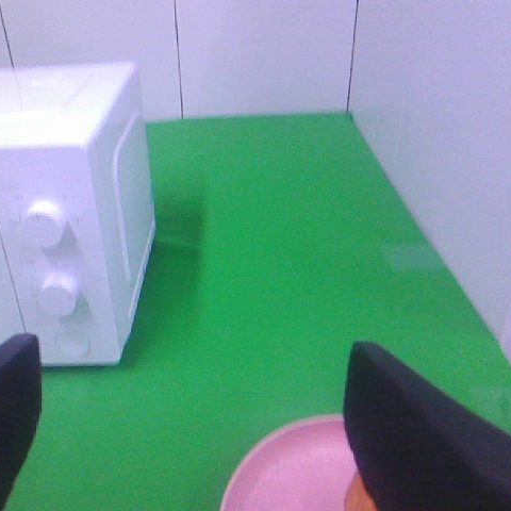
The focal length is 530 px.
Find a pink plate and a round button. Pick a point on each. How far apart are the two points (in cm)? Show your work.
Pink plate: pixel (300, 467), depth ~ 45.1 cm
Round button: pixel (45, 220), depth ~ 45.8 cm
Gap in the image plane ~ 30.1 cm
Depth gap = 45.8 - 45.1 = 0.7 cm
Total distance = sqrt(gap in the image plane**2 + depth gap**2) = sqrt(30.1**2 + 0.7**2) = 30.1 cm
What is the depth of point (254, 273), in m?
0.69
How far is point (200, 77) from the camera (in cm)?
113.5
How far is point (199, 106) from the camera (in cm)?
116.7
